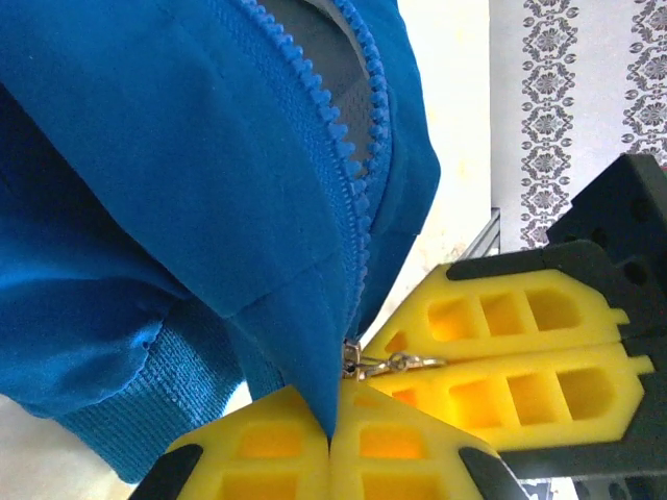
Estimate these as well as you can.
Tell me how far into the scene the royal-blue fabric jacket at pixel (x=157, y=156) sits, measured from the camera. Give it in millimetres. Use a full sentence.

Along the camera's viewing axis, the royal-blue fabric jacket at pixel (x=157, y=156) is 69 millimetres out.

Which lies at a shorter distance from the camera: point (x=444, y=451) or point (x=479, y=308)? Use a full sentence.

Between point (x=444, y=451) and point (x=479, y=308), the one more in the foreground is point (x=444, y=451).

Would point (x=240, y=411) be farther from the viewpoint than point (x=54, y=300)? (yes/no)

no

